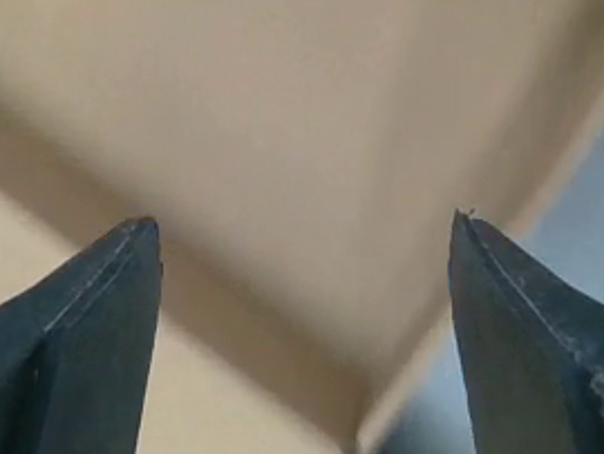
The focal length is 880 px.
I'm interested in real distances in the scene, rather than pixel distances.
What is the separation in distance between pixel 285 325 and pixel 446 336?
82 mm

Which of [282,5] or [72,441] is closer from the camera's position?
[72,441]

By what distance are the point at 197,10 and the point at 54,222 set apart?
105 millimetres

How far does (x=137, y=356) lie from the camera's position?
13.6 centimetres

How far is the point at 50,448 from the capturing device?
0.093 meters

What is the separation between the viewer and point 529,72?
33.5 cm

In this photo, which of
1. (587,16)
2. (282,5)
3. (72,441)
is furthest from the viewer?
(282,5)

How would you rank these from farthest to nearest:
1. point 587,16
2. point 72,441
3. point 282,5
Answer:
point 282,5 > point 587,16 > point 72,441

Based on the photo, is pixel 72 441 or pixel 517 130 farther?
pixel 517 130

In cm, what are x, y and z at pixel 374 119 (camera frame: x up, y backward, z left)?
(4.3, -35.1, -2.9)

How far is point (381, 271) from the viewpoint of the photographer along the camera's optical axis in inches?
14.06

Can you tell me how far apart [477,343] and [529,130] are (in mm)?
225

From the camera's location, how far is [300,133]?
35.8cm

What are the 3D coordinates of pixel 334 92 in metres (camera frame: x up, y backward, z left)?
(0.055, -0.353, -0.013)

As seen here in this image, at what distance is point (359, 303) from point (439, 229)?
1.75 inches

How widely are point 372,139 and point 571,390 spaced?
27.4 centimetres

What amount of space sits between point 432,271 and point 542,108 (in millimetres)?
77

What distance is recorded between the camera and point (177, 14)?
36.4 centimetres

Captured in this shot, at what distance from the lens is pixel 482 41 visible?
1.107 feet

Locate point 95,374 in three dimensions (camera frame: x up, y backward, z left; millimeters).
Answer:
(-18, -110, 25)

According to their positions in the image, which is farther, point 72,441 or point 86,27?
point 86,27

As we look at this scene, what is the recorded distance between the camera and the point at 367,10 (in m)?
0.346

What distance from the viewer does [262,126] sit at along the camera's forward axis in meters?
0.361
